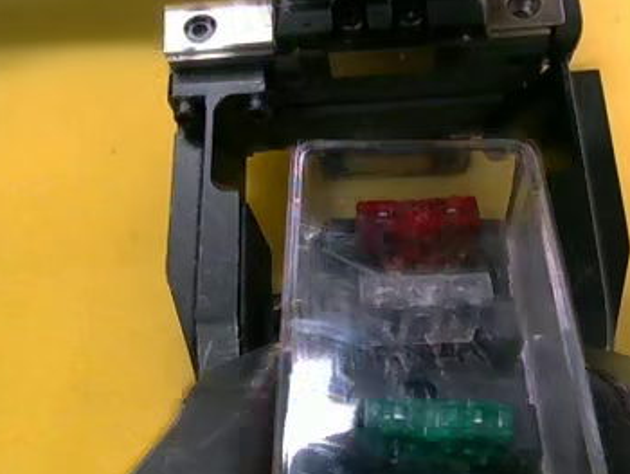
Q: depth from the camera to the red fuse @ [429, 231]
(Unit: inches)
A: 4.1 inches.
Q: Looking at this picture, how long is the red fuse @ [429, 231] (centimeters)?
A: 1.8 centimeters.
